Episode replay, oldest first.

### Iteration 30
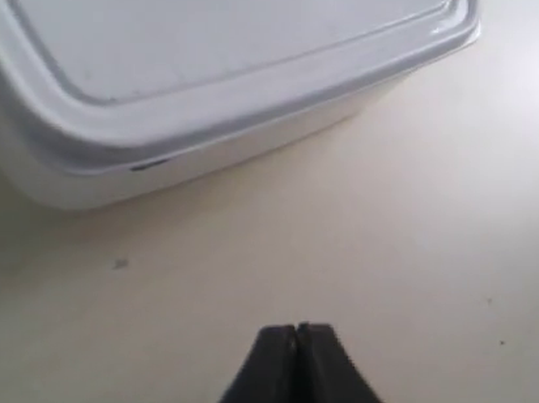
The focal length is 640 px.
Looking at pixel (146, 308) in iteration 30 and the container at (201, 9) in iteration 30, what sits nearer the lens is the container at (201, 9) in iteration 30.
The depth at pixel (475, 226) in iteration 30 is thirty centimetres.

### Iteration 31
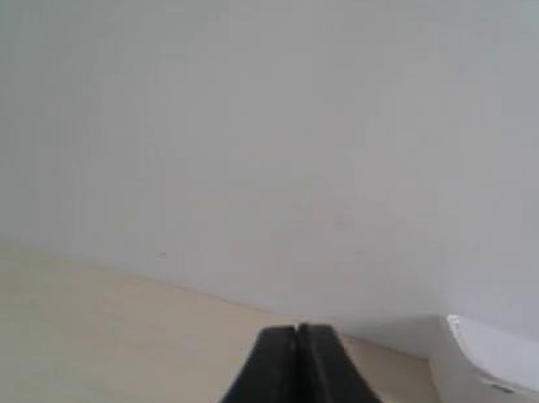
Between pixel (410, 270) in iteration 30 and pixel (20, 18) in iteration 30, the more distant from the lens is pixel (410, 270) in iteration 30.
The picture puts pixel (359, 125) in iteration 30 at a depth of twenty-nine centimetres.
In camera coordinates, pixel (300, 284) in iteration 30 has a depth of twenty-five centimetres.
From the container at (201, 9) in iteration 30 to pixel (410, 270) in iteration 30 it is fifteen centimetres.
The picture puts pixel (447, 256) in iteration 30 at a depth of twenty-eight centimetres.
